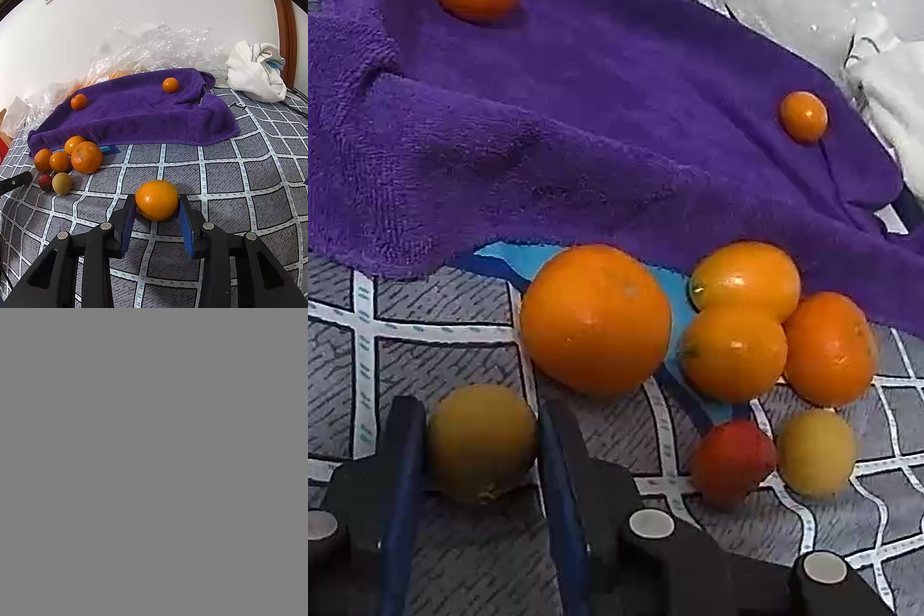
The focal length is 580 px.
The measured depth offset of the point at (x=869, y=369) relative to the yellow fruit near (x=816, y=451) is 1.2 inches.
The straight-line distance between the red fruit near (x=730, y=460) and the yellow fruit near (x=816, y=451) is 1.5 inches.
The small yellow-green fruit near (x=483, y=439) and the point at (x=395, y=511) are 1.2 inches apart.
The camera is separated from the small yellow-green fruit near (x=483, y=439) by 4.3 inches.
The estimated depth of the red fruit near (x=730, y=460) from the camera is 5.8 inches.
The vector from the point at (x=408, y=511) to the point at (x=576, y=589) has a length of 1.2 inches.
